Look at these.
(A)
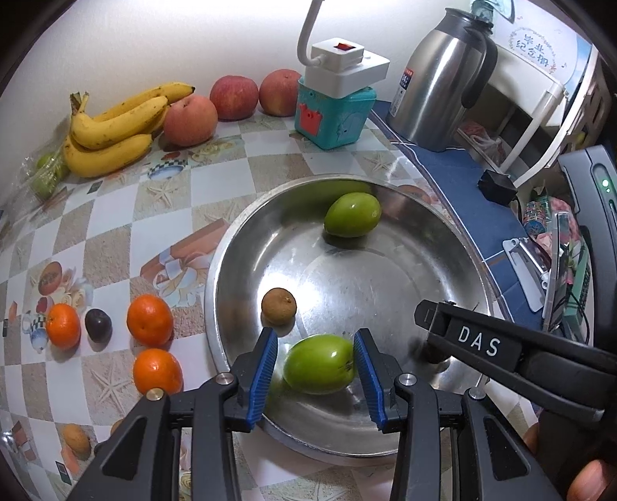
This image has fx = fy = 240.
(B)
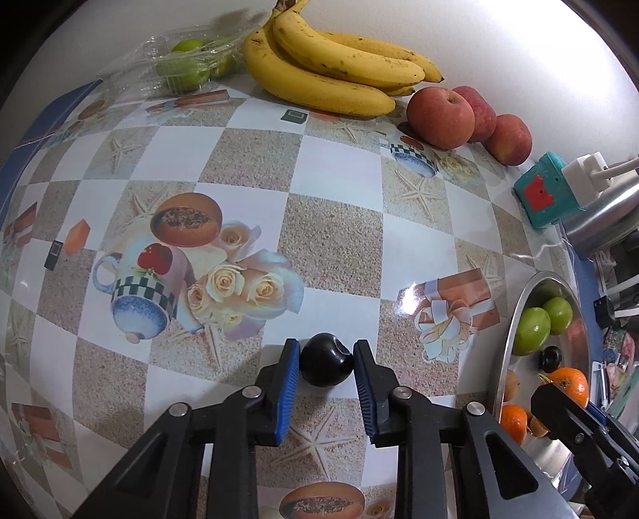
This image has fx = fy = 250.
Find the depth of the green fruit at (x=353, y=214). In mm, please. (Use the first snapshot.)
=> 195 millimeters
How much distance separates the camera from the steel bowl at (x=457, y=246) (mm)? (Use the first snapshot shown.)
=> 198 millimeters
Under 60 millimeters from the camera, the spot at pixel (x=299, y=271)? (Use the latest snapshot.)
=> No
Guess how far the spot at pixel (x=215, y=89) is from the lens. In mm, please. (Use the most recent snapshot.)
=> 183 millimeters
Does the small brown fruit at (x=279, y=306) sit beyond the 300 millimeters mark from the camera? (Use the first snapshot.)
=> No
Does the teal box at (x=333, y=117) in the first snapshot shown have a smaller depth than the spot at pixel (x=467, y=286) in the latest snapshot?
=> No
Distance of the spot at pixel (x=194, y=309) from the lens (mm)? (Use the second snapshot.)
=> 124 millimeters
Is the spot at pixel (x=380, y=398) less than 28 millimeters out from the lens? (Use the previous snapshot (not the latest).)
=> No
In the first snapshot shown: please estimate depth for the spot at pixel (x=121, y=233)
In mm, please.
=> 184 millimeters
